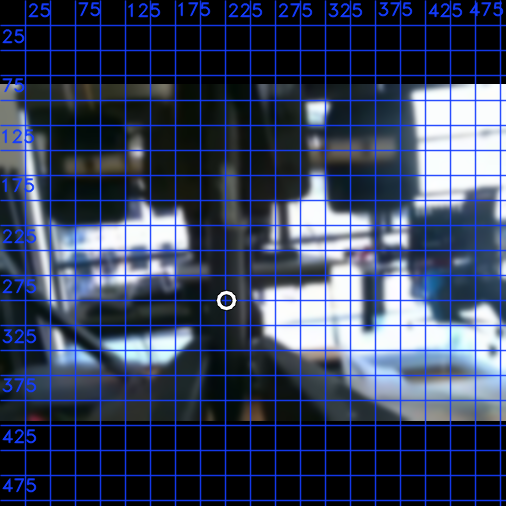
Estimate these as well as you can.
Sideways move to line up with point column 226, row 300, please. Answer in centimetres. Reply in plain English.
Approximately 0.4 cm to the left.
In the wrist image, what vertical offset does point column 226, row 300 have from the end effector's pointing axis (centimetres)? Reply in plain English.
I'd say 1.7 cm up.
